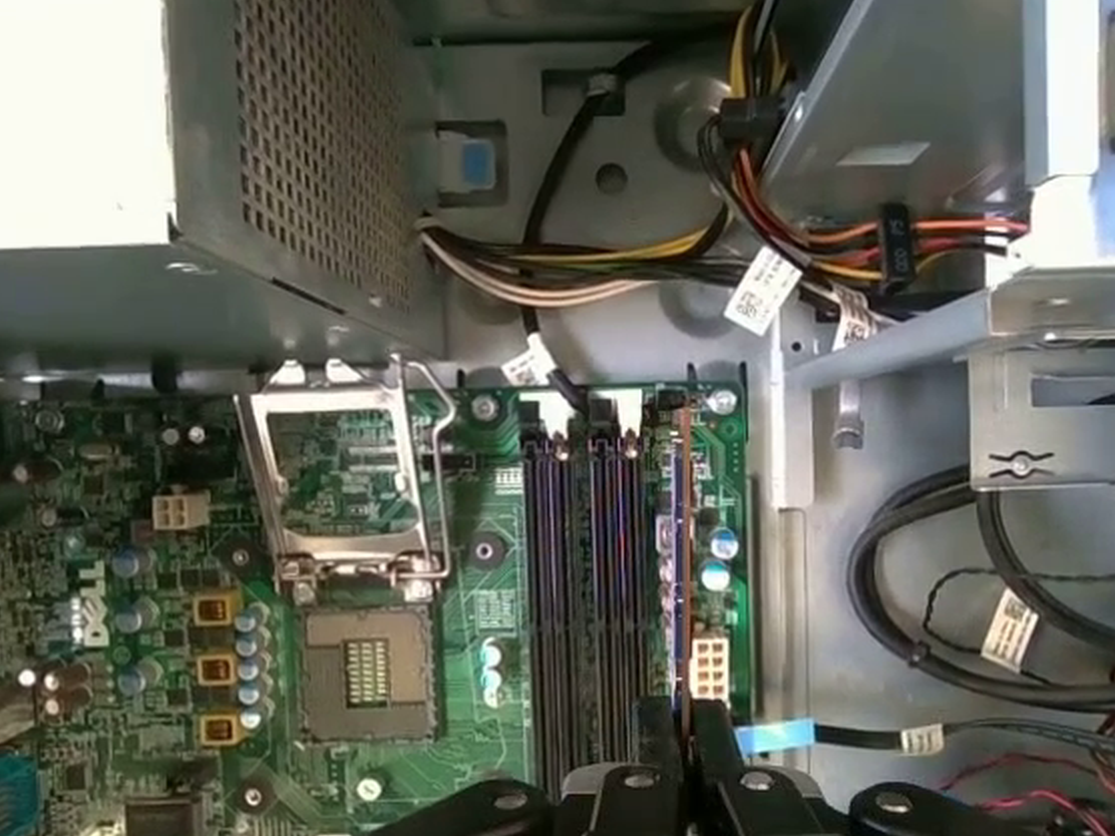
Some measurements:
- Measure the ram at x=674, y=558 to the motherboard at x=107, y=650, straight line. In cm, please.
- 17.8cm
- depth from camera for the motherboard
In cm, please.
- 24.3cm
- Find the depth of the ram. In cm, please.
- 23.1cm
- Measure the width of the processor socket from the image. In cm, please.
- 4.0cm
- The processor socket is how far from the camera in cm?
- 24.3cm
